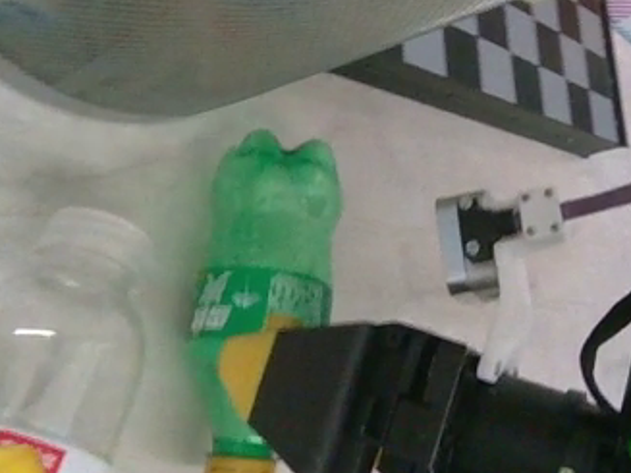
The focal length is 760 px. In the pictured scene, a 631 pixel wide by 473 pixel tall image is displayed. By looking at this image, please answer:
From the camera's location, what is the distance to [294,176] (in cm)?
34.6

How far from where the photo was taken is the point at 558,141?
2.008 feet

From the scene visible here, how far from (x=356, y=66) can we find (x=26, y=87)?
195mm

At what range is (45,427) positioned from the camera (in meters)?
0.252

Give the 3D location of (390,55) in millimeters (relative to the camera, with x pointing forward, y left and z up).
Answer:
(444, -45, 108)

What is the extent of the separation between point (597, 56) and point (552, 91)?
0.334 ft

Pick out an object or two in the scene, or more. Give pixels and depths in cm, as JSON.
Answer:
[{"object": "green bottle", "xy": [261, 267], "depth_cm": 32.3}]

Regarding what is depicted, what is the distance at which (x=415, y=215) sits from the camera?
1.610 ft

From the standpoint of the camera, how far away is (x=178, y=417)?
13.86 inches

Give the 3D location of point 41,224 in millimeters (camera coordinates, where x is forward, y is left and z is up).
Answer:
(325, 112, 5)

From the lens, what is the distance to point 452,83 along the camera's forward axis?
0.485 m

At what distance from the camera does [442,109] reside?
0.530 meters

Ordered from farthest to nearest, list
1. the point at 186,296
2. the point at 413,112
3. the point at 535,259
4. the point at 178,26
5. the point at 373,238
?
1. the point at 535,259
2. the point at 413,112
3. the point at 373,238
4. the point at 186,296
5. the point at 178,26

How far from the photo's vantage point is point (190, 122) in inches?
15.13

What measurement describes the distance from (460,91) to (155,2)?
28.8cm

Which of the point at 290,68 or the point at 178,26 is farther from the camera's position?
the point at 290,68

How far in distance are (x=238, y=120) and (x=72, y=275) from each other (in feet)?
0.466

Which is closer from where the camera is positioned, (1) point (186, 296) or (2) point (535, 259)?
(1) point (186, 296)
